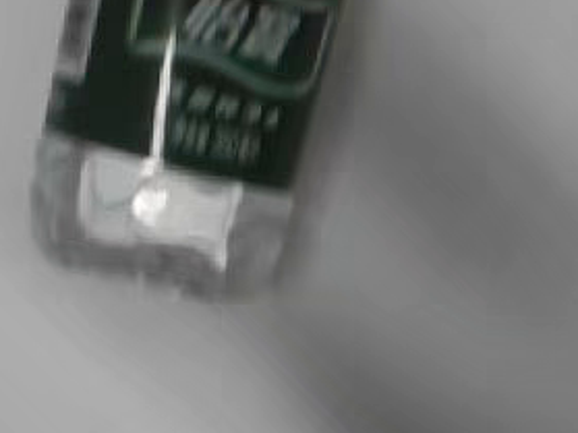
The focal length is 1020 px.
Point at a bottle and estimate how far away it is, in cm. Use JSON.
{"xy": [206, 9], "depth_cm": 19.4}
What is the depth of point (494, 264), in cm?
25.8
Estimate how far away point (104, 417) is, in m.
0.274
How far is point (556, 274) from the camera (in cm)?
25.8
